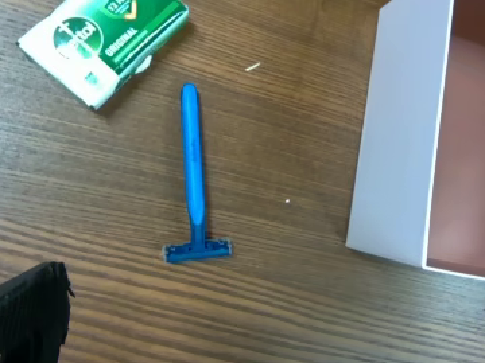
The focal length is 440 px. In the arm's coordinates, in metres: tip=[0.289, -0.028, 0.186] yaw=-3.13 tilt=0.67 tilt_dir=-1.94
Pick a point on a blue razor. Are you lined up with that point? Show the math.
Blue razor: pixel (201, 249)
Spot straight below the gripper: (190, 228)
Gap right in the image: about 0.008 m
Gap up in the image: about -0.013 m
Image right, in the arm's axes = (cos(yaw), sin(yaw)) = (cos(-3.13), sin(-3.13)) = (-1.000, -0.012)
Image up, in the arm's axes = (-sin(yaw), cos(yaw)) = (0.012, -1.000)
Move = gap right * image right + gap up * image up = 0.008 * (-1.000, -0.012) + (-0.013) * (0.012, -1.000) = (-0.008, 0.013) m
Goal = tip + move = (0.289, -0.028) + (-0.008, 0.013) = (0.281, -0.015) m
Length of the move = sqrt((-0.008)^2 + 0.013^2) = 0.015 m
Lined up (within 0.02 m)? 0.015 < 0.02, so yes
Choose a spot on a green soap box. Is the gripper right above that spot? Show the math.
Green soap box: pixel (93, 43)
Spot straight below the gripper: (190, 228)
Gap right in the image: about -0.063 m
Gap up in the image: about 0.108 m
Image right, in the arm's axes = (cos(yaw), sin(yaw)) = (cos(-3.13), sin(-3.13)) = (-1.000, -0.012)
Image up, in the arm's axes = (-sin(yaw), cos(yaw)) = (0.012, -1.000)
Move = gap right * image right + gap up * image up = -0.063 * (-1.000, -0.012) + 0.108 * (0.012, -1.000) = (0.064, -0.107) m
Goal = tip + move = (0.289, -0.028) + (0.064, -0.107) = (0.353, -0.135) m
Length of the move = sqrt(0.064^2 + (-0.107)^2) = 0.125 m
Lined up (within 0.02 m)? 0.125 >= 0.02, so no
